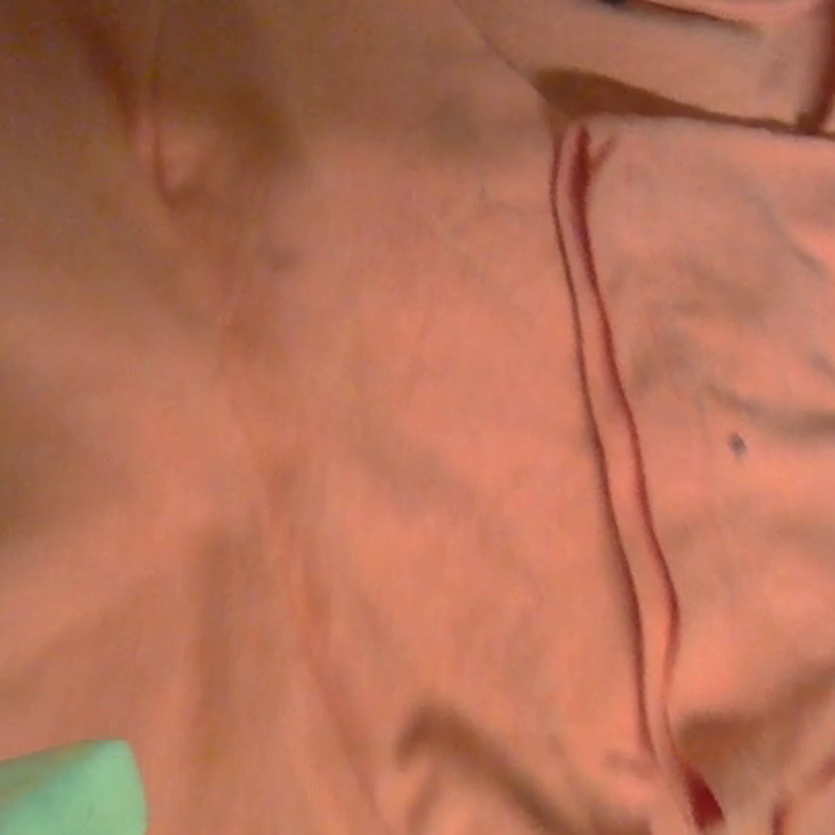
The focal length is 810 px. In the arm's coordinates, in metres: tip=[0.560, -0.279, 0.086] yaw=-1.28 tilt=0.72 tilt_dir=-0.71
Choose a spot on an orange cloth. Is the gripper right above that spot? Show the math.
Orange cloth: pixel (412, 387)
Going straight down, the gripper lands at: (309, 641)
Offset right in the image ~ 0.021 m
Offset up in the image ~ 0.047 m
Image right, in the arm's axes = (cos(yaw), sin(yaw)) = (cos(-1.28), sin(-1.28)) = (0.287, -0.958)
Image up, in the arm's axes = (-sin(yaw), cos(yaw)) = (0.958, 0.287)
Move = offset right * image right + offset up * image up = 0.021 * (0.287, -0.958) + 0.047 * (0.958, 0.287) = (0.051, -0.007) m
Goal = tip + move = (0.560, -0.279) + (0.051, -0.007) = (0.611, -0.286) m
Distance to move = sqrt(0.051**2 + (-0.007)**2) = 0.051 m
Lined up (within 0.02 m)? 0.051 >= 0.02, so no
